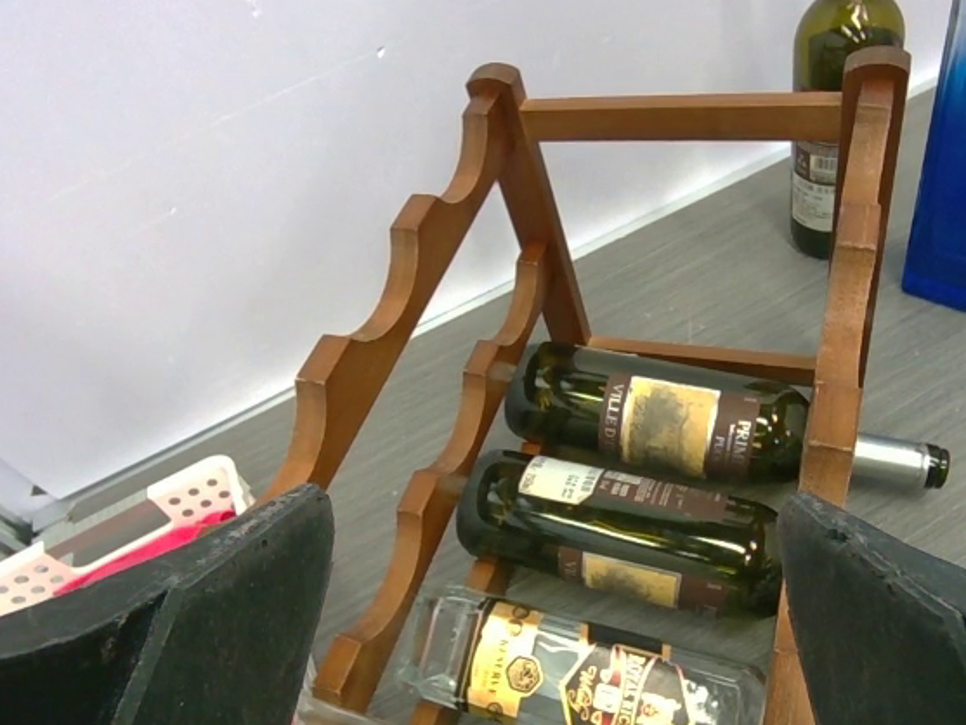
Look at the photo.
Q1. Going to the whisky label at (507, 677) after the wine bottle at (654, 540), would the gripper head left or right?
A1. left

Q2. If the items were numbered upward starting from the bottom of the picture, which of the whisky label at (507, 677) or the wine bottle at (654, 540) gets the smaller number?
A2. the whisky label

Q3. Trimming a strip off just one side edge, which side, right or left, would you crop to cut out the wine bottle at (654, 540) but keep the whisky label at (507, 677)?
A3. right

